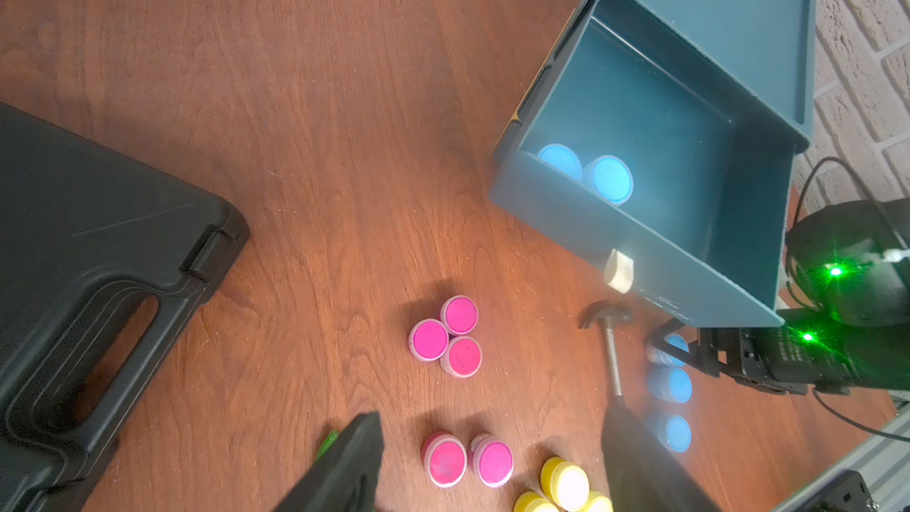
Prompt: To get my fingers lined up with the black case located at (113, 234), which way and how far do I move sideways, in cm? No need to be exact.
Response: left 25 centimetres

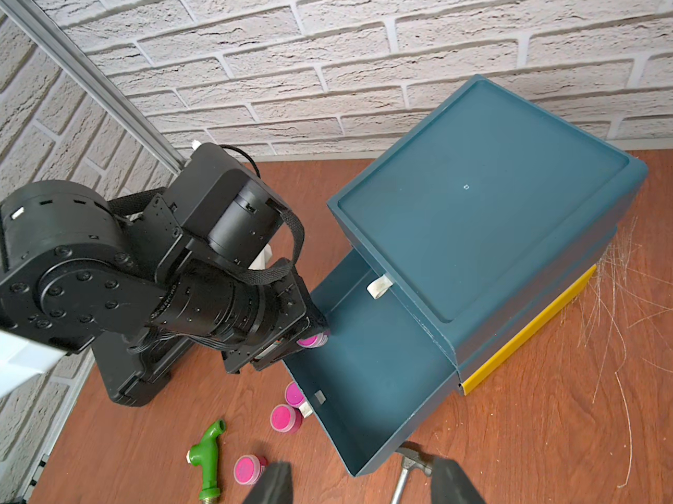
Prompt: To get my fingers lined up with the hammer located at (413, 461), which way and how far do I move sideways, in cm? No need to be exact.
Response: right 6 centimetres

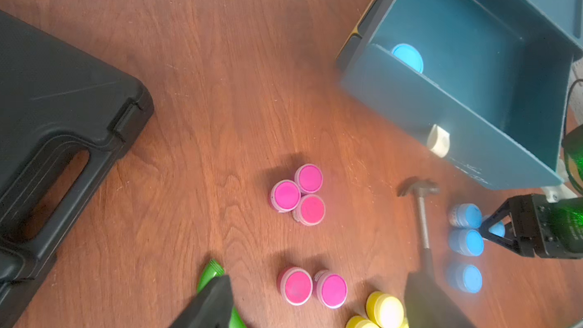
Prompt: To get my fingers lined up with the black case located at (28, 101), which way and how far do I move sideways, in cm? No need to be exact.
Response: left 25 centimetres

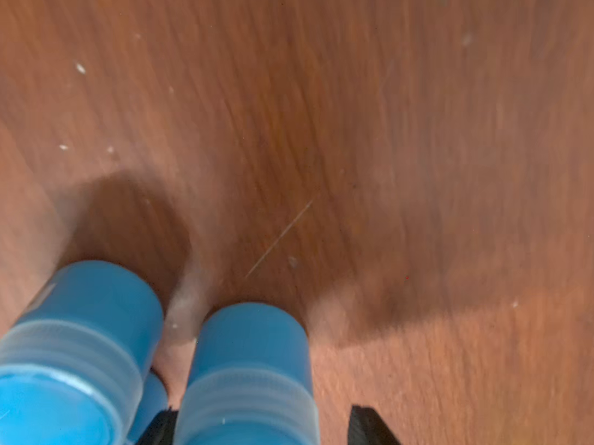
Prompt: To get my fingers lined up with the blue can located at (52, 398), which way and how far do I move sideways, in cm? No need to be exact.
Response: left 4 centimetres

